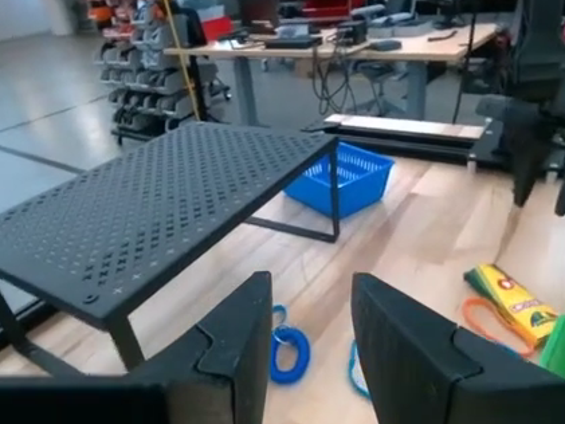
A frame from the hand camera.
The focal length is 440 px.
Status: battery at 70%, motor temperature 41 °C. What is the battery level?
70%
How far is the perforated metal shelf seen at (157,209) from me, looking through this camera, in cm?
The perforated metal shelf seen at (157,209) sits about 36.7 centimetres away.
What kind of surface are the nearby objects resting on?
They are resting on a light wooden tabletop.
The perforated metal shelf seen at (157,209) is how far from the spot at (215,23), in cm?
Roughly 255.8 centimetres in a straight line.
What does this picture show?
A gripper's two dark jaws reach over a wooden tabletop holding a black perforated rack, a basket and a few small colourful items, with a busy workshop behind.
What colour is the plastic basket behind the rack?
The basket is blue.
